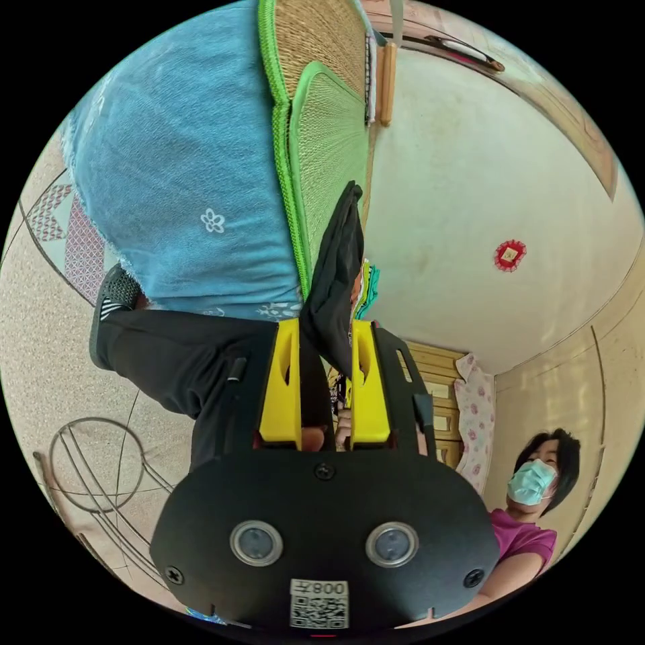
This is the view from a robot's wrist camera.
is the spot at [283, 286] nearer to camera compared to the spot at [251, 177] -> no
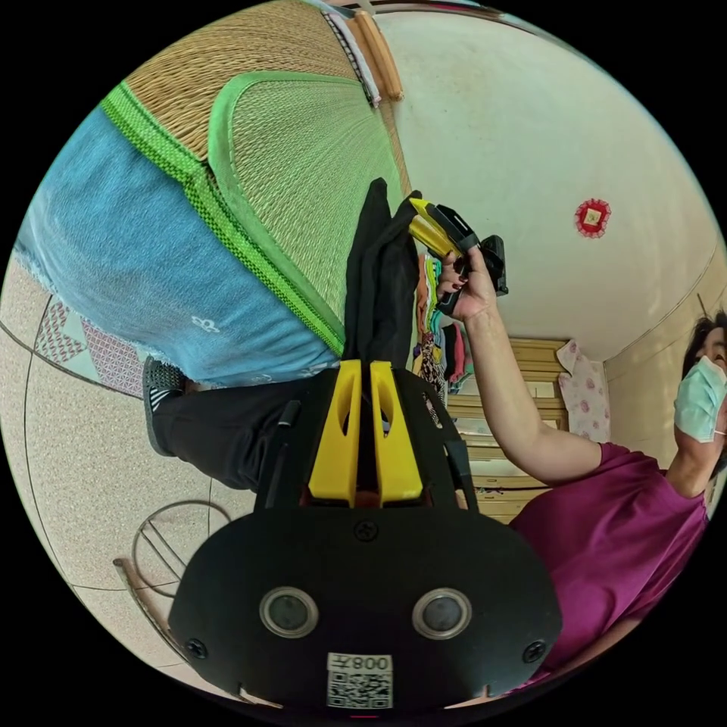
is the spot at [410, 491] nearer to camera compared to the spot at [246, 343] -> yes
